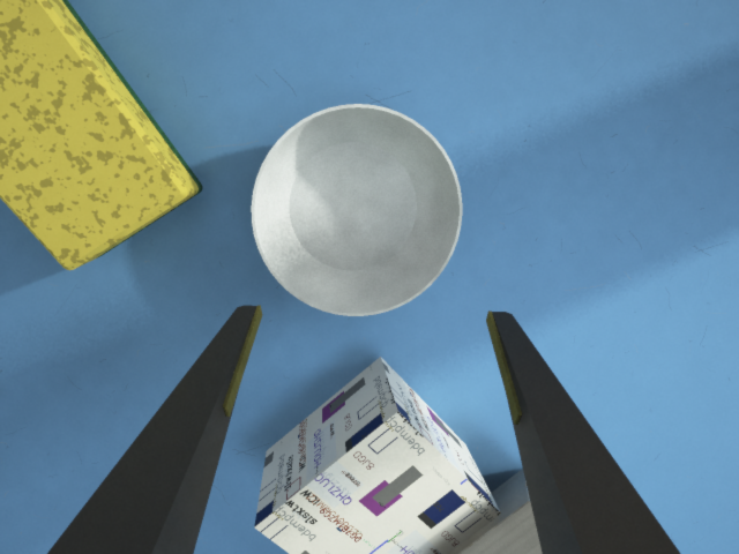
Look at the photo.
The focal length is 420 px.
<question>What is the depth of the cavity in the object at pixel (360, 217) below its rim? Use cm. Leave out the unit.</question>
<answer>2.5</answer>
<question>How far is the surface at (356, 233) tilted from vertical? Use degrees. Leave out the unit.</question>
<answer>90</answer>
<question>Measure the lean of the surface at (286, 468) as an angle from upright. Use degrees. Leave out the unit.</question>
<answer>0</answer>
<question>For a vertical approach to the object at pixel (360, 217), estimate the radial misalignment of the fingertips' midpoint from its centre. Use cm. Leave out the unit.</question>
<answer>3.0</answer>
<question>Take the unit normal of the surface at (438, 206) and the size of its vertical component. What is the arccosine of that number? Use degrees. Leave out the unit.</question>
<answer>59</answer>
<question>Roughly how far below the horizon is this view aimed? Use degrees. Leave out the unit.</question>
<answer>72</answer>
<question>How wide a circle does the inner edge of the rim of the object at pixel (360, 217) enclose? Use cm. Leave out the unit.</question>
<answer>7.9</answer>
